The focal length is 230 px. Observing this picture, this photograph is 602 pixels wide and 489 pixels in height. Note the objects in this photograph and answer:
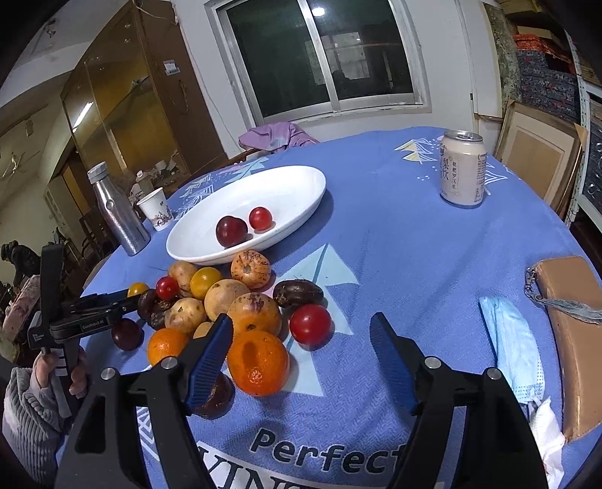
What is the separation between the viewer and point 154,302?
0.228 meters

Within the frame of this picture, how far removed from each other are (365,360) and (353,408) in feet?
0.119

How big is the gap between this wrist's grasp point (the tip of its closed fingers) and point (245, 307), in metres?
0.055

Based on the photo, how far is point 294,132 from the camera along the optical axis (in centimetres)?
105.8

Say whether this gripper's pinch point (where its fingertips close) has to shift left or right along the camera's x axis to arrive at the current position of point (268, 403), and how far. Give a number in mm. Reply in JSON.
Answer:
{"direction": "left", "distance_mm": 25}

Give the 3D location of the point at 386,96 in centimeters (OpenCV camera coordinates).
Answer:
(52.1, -99.7, 112.2)

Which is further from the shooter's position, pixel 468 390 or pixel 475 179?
pixel 475 179

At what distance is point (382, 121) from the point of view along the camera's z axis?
45.21 inches

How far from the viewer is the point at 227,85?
1.143 meters

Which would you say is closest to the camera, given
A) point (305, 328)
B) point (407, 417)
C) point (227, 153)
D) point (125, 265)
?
point (407, 417)

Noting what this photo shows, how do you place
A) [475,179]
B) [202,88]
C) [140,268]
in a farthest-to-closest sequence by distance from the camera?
[202,88] > [140,268] > [475,179]

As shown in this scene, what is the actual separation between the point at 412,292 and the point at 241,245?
169 mm

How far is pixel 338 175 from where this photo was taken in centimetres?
39.5

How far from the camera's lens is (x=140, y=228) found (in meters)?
0.420

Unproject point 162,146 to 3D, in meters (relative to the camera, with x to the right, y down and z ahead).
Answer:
(-1.041, -0.817, 1.349)

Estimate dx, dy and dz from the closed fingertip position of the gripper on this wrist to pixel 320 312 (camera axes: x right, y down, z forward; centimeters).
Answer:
(1.2, 0.4, 3.4)

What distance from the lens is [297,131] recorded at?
106.3 cm

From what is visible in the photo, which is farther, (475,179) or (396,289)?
(475,179)

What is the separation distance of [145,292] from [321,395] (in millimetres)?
225

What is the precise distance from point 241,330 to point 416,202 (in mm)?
260

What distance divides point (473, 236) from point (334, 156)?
362 mm

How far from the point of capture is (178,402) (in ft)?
0.176

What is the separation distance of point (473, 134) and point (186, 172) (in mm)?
1380

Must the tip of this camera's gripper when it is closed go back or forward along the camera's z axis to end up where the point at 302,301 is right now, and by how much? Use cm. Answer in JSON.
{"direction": "forward", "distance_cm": 4.7}

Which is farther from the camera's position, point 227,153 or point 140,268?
point 227,153

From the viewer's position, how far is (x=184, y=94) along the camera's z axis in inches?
40.28

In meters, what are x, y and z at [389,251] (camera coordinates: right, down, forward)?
(0.089, -0.005, 0.225)
